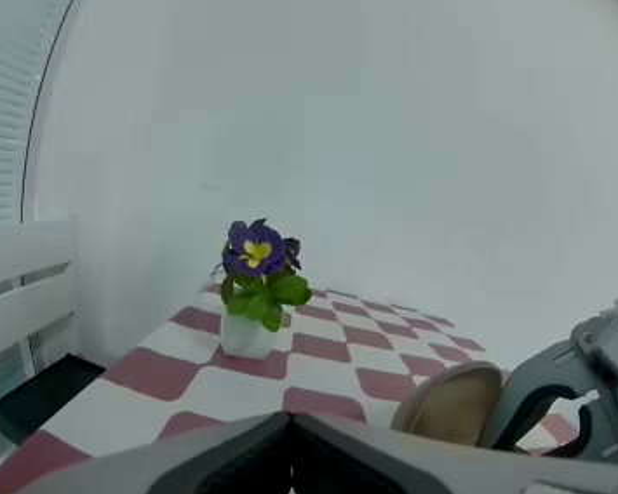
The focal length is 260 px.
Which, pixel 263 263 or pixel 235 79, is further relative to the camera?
pixel 235 79

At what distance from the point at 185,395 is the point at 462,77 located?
936 mm

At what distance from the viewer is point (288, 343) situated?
0.34 meters

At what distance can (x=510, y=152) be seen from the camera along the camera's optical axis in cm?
67.5

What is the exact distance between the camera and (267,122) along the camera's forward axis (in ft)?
2.13

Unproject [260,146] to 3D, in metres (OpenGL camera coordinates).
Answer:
(-0.121, 0.258, -0.656)

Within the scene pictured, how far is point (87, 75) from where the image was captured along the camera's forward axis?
54.3cm

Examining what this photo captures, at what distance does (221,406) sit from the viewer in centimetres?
19.0

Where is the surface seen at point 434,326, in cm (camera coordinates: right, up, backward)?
(30.0, -18.0, -57.6)

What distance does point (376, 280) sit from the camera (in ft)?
2.31

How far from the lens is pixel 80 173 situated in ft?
1.92

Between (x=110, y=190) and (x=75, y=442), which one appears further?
(x=110, y=190)

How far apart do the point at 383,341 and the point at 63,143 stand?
0.87 meters

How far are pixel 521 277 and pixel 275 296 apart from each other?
861mm

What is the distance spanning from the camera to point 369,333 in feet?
1.48

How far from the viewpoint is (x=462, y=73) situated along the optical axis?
25.41 inches

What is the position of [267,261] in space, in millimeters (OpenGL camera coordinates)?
(-38, -13, -238)

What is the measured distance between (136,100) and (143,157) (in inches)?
6.74

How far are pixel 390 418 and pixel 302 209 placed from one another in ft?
1.76

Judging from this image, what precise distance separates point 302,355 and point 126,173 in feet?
2.30

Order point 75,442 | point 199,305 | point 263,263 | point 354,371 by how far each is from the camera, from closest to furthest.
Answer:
point 75,442 < point 263,263 < point 354,371 < point 199,305

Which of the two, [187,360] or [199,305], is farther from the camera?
[199,305]

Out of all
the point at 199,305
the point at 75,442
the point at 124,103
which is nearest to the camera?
the point at 75,442
